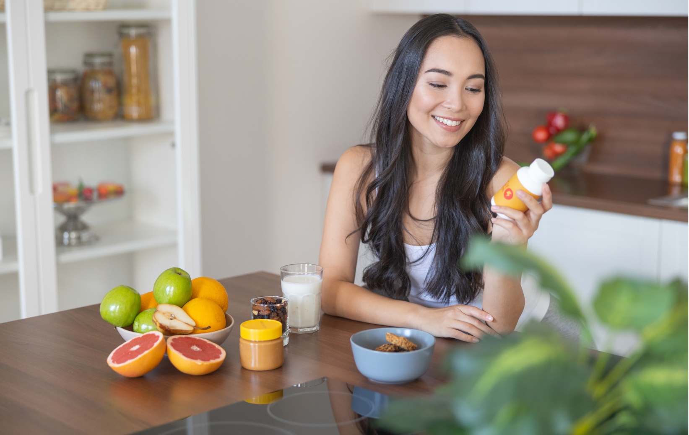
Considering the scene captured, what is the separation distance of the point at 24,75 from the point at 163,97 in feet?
1.61

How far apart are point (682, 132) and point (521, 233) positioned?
6.00 ft

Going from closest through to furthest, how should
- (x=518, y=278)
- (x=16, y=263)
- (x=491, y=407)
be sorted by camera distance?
(x=491, y=407)
(x=518, y=278)
(x=16, y=263)

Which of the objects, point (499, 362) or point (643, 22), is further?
point (643, 22)

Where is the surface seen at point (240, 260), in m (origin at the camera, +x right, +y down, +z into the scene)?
(-0.44, 0.18, 2.97)

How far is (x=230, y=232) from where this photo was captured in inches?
115

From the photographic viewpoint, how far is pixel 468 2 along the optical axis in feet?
9.38

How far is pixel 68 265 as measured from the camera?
7.73 ft

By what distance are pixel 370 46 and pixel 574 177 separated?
1.10 meters

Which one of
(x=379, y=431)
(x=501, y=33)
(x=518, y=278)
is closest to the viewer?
(x=379, y=431)

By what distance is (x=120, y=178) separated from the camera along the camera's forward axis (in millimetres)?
2500

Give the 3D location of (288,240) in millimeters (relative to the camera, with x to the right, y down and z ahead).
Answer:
(-251, 104, 3135)

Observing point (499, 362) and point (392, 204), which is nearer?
point (499, 362)

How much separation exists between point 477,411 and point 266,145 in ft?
8.74

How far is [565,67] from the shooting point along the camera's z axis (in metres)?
3.01

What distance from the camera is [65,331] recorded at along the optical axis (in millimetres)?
1252

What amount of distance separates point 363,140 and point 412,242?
1.68m

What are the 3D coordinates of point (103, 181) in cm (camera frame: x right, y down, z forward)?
(-84, -13, 246)

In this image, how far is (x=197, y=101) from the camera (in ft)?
7.96

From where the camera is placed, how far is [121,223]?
2574mm

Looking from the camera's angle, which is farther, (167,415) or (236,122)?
(236,122)

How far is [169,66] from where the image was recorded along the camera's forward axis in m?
2.41

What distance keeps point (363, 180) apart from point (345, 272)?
0.76 ft
